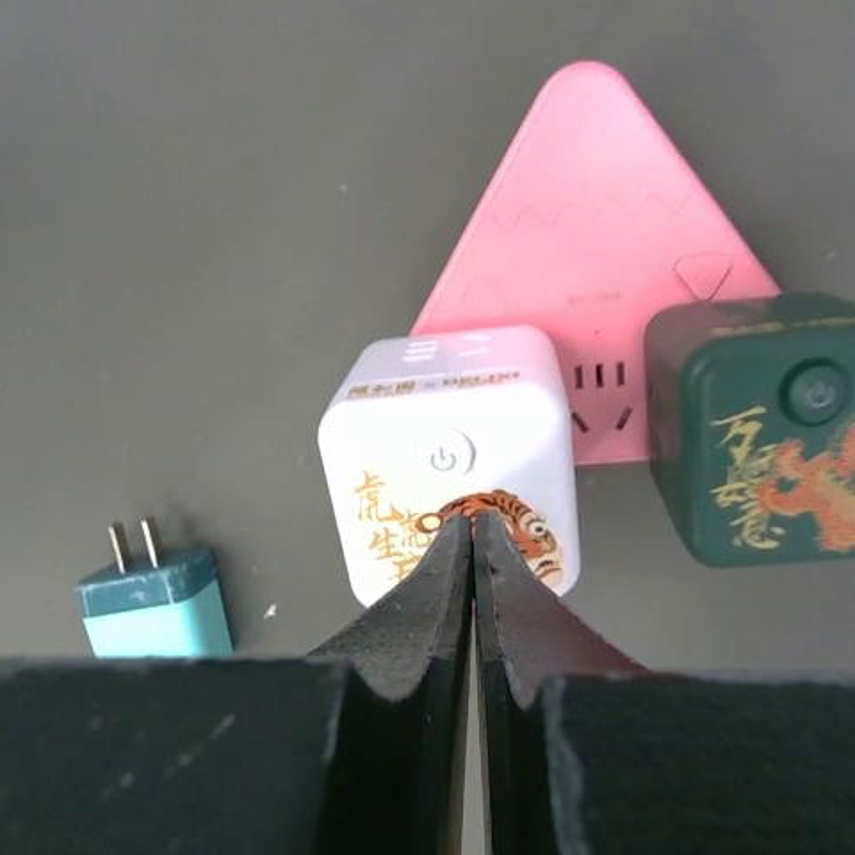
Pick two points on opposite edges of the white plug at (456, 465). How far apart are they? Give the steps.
Real size ≈ 5.6 cm
Endpoints: (324, 476), (572, 457)
Size in the image = √((572 − 324)² + (476 − 457)²) = 249 px
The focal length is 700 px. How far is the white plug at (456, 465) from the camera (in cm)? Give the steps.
Distance = focal length × real size ÷ size in the image = 700 × 5.6 ÷ 249 = 15.7 cm
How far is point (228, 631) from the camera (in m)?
0.26
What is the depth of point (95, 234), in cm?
25.1
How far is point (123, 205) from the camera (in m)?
0.25
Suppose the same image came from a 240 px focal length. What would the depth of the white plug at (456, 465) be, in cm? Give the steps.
Distance = focal length × real size ÷ size in the image = 240 × 5.6 ÷ 249 = 5.4 cm
